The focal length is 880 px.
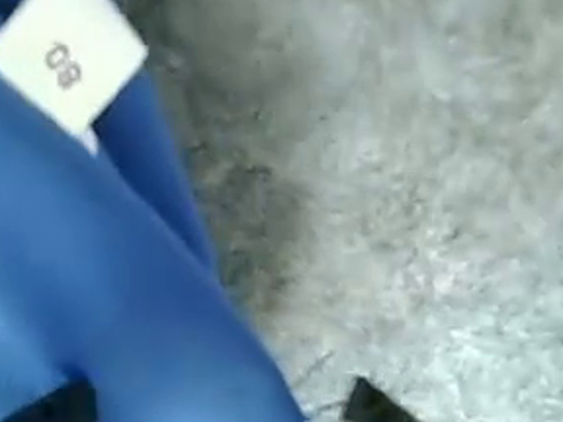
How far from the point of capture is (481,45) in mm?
129

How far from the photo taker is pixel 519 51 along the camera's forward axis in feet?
0.429

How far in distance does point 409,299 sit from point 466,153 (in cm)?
2.5

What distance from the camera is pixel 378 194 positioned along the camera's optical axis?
0.136 metres

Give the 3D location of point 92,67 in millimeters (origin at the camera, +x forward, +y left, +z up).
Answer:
(110, 24, 18)

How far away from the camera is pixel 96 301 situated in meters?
0.119

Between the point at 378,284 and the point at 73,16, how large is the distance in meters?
0.065

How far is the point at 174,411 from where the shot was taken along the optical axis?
12.7 cm

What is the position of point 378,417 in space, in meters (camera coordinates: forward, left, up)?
(0.122, -0.013, -0.028)

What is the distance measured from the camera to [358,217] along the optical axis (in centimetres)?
13.7

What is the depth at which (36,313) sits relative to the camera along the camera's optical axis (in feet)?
0.388

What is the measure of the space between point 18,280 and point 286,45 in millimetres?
49

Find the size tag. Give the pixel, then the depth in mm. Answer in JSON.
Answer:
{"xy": [57, 55], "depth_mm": 108}

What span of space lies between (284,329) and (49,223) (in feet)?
0.154

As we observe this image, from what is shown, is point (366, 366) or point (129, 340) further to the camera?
point (366, 366)

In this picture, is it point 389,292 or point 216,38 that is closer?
point 216,38

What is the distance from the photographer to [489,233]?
14.2 centimetres

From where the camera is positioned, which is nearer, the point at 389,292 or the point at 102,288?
the point at 102,288
